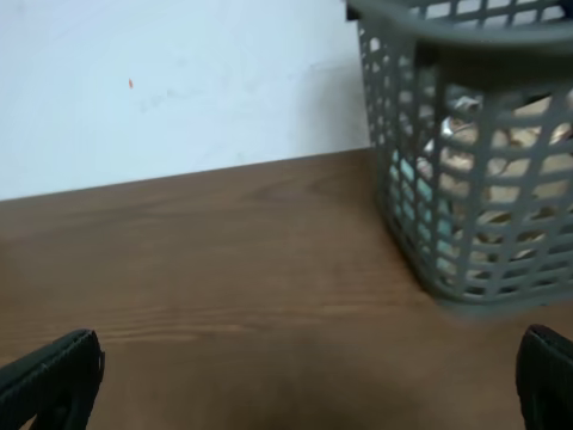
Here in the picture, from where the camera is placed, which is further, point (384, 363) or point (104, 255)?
point (104, 255)

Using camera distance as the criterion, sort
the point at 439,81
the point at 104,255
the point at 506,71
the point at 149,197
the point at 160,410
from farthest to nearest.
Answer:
the point at 149,197, the point at 104,255, the point at 160,410, the point at 439,81, the point at 506,71

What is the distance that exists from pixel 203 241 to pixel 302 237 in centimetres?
13.5

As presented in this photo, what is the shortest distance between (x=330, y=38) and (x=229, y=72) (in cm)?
15.7

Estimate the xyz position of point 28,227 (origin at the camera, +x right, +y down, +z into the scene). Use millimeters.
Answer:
(-409, 20, 607)

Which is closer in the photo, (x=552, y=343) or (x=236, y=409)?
(x=552, y=343)

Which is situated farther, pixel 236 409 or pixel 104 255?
pixel 104 255

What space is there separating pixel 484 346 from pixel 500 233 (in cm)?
12.3

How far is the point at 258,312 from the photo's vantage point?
1.373ft

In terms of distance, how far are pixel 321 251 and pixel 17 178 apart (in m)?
0.558

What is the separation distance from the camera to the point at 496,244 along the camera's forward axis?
30.8 centimetres

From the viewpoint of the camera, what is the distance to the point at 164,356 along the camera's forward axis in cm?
38.7

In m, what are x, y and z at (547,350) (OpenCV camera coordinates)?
(0.055, 0.028, 0.081)

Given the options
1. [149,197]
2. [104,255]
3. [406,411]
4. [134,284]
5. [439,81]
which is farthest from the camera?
[149,197]

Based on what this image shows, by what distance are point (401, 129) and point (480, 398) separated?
23.2cm

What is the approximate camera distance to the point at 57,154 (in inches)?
25.46

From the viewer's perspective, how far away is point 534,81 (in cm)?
20.7

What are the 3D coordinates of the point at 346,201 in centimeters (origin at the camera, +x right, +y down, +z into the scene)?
(8.7, -2.0, 55.9)

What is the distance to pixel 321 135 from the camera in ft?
2.163

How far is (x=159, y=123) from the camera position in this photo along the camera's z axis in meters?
0.627

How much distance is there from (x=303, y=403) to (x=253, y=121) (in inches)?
17.41

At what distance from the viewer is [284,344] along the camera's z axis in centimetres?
38.1

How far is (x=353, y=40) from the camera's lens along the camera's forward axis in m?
0.571
